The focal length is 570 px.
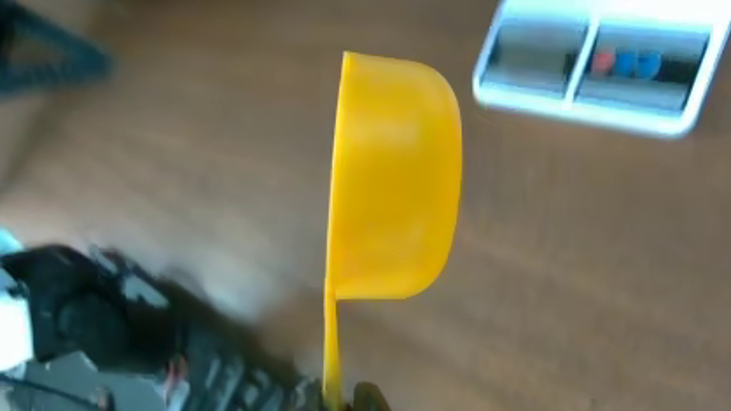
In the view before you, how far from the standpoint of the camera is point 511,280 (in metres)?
0.381

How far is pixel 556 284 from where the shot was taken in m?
0.365

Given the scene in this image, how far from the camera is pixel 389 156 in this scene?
0.114 m

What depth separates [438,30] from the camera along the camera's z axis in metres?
0.492

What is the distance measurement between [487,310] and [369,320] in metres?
0.091

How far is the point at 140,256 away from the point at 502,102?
1.348 ft

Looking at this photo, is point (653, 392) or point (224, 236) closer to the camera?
point (653, 392)

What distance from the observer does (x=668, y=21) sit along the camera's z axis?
0.364 metres

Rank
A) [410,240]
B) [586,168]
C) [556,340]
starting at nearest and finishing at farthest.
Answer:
[410,240] → [556,340] → [586,168]

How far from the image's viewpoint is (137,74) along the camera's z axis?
29.49 inches

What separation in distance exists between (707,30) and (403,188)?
0.326 metres

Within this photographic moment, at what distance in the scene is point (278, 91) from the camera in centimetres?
57.8

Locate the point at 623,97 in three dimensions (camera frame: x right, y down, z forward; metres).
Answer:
(0.165, -0.070, 0.369)

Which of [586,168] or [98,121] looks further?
[98,121]

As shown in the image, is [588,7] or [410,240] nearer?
[410,240]

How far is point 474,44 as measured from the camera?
1.528 feet

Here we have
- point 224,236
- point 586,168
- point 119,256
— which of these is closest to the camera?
point 586,168

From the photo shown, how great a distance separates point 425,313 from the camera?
406 millimetres

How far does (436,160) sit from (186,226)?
0.506 meters

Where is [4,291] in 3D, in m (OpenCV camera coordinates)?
(-0.239, 0.057, 0.364)

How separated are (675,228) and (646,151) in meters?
0.054

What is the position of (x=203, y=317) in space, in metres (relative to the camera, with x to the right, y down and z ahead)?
(-0.150, 0.104, 0.521)

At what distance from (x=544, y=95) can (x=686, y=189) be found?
0.360 feet
